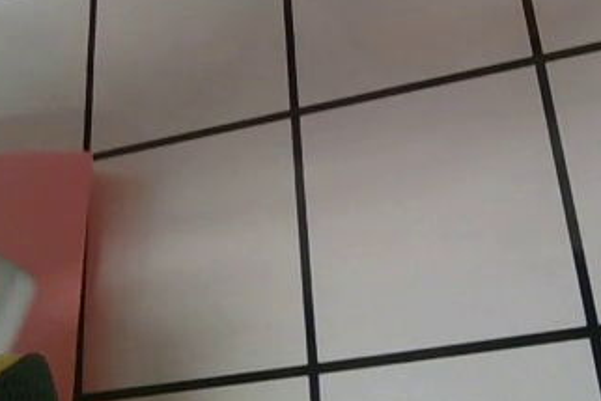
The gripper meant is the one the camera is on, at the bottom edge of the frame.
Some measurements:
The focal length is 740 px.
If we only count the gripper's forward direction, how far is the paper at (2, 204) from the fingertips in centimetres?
Depth-wise, along the approach, the paper at (2, 204) lies in front of the fingers by 19.4 centimetres.
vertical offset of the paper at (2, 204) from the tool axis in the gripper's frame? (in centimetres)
In the end effector's frame, the vertical correction needed to align with the paper at (2, 204) is 10.0 centimetres down.
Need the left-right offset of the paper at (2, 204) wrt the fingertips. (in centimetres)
Centering the tool tip on the paper at (2, 204) calls for a sideways translation of 16.8 centimetres to the left.
